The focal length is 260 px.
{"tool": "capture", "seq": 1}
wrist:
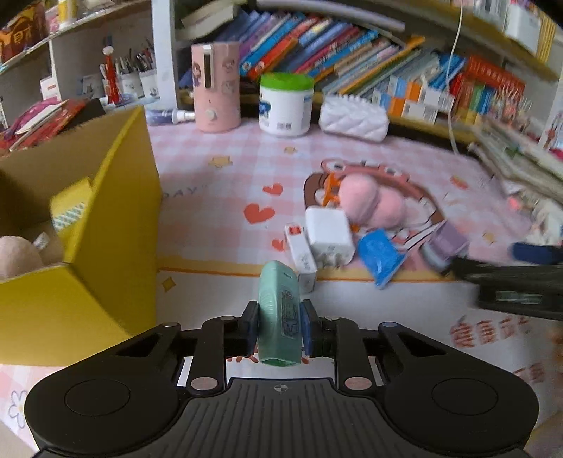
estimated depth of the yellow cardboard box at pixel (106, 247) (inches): 4.7
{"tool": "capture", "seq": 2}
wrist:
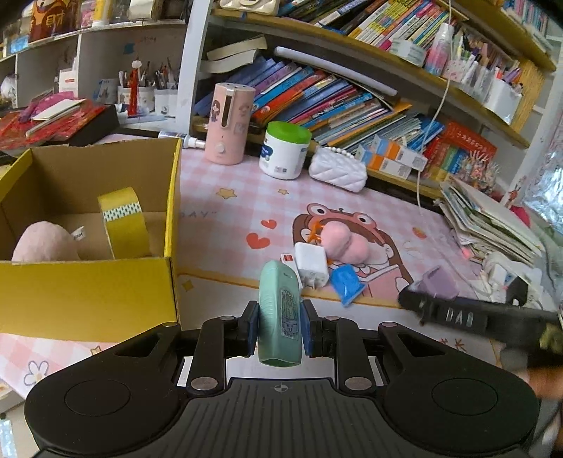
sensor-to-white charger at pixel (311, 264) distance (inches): 12.6
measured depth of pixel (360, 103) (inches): 22.1
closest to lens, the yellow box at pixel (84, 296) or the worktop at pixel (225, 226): yellow box
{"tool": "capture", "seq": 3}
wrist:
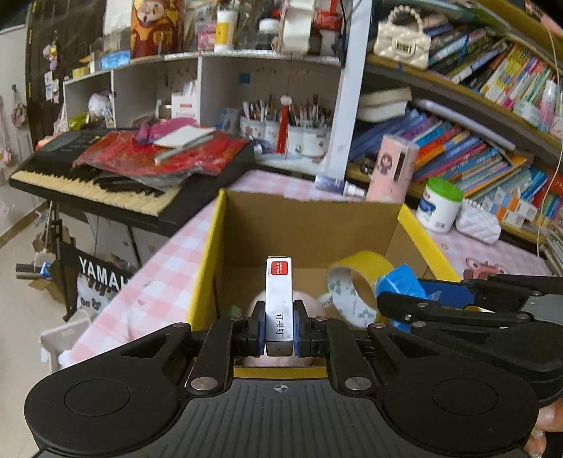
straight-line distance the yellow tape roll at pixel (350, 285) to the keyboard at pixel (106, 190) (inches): 21.0
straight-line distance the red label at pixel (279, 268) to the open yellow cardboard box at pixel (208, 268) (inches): 3.2
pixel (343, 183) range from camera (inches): 22.7
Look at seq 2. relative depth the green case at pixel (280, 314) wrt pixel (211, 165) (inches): -14.8
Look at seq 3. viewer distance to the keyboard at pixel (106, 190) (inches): 18.9
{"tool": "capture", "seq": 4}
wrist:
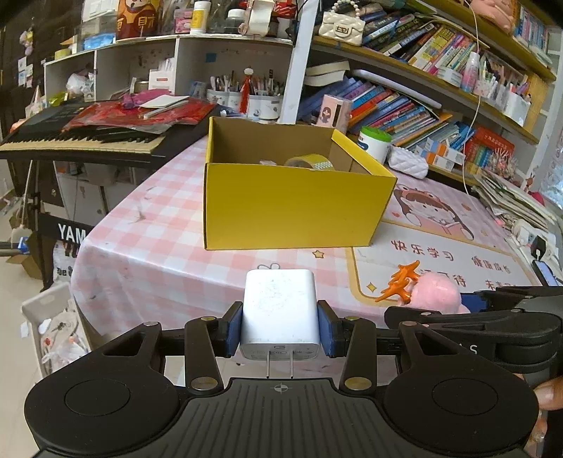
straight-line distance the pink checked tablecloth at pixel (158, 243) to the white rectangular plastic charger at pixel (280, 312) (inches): 9.5
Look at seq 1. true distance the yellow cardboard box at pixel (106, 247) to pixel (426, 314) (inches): 9.9
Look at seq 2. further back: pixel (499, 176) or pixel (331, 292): pixel (499, 176)
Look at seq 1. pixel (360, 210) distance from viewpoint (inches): 9.8
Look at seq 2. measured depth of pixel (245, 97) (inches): 17.1
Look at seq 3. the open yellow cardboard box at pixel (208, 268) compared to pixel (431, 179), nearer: open yellow cardboard box at pixel (208, 268)
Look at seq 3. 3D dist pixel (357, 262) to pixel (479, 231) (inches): 17.1
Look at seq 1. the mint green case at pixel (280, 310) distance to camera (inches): 5.1
